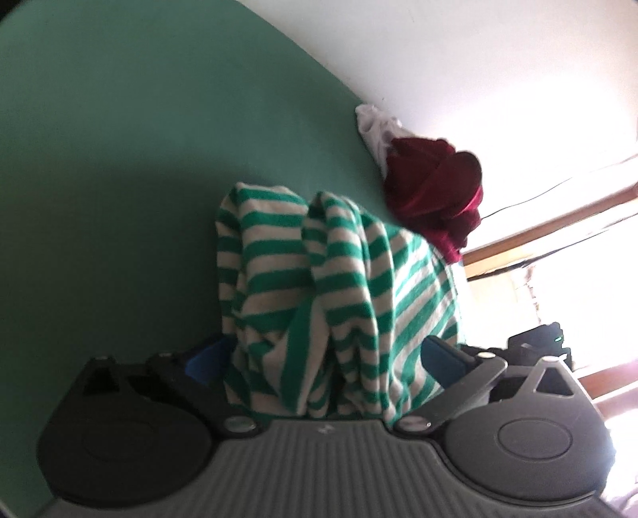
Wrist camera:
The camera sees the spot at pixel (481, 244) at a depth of 1380 mm.
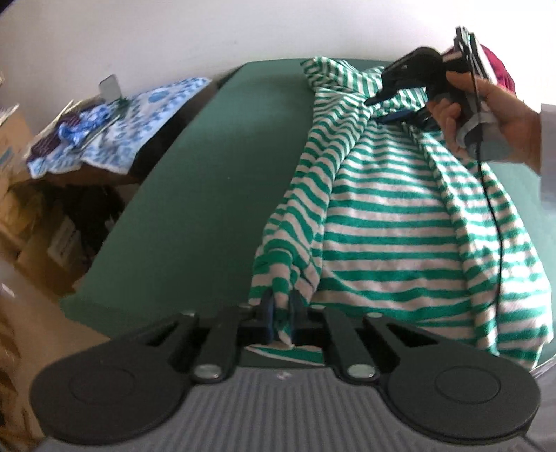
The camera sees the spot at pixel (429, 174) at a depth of 278 mm.
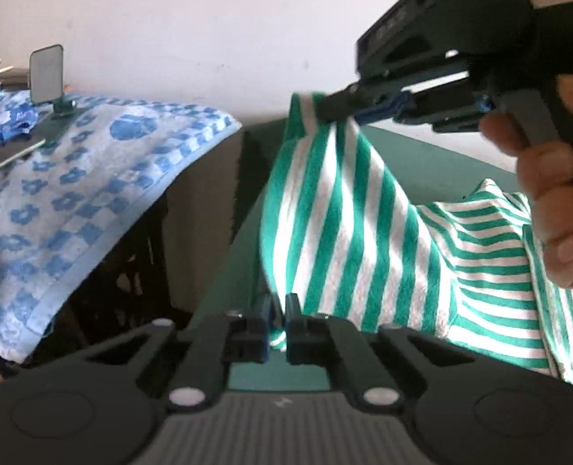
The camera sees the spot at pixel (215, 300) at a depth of 198 mm.
